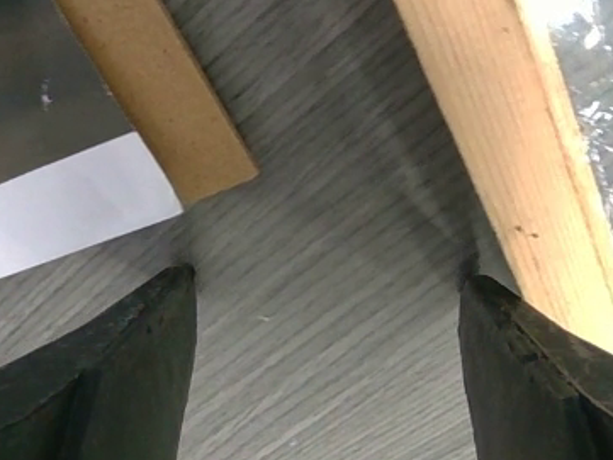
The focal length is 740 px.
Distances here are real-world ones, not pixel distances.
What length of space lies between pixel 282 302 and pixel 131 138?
0.050m

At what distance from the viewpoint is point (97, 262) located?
14.8 centimetres

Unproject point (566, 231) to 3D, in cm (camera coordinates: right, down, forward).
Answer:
(4.1, 0.0, 11.5)

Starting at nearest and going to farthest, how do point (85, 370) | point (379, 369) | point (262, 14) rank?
point (85, 370) → point (262, 14) → point (379, 369)

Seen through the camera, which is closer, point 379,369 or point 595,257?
point 595,257

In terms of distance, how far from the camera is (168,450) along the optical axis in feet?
0.422

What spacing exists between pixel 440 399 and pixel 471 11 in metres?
0.105

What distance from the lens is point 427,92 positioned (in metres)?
0.125

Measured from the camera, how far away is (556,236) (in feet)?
0.380

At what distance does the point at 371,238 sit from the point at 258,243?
2.2 centimetres

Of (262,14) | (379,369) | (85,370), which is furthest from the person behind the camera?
(379,369)

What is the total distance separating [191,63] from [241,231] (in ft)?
0.124

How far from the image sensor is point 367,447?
0.185 m

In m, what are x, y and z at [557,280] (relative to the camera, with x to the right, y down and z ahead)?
(0.042, 0.008, 0.121)

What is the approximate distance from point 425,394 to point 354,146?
0.070 metres

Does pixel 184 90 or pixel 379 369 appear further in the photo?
pixel 379 369

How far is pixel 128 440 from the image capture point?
0.338 ft

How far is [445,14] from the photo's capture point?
3.75 inches

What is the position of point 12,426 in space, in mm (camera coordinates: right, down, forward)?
(-28, 19, 73)

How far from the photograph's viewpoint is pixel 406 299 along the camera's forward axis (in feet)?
0.506

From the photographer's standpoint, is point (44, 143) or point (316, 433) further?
point (316, 433)

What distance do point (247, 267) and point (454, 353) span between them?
0.052 metres

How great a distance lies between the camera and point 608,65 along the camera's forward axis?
12.1cm
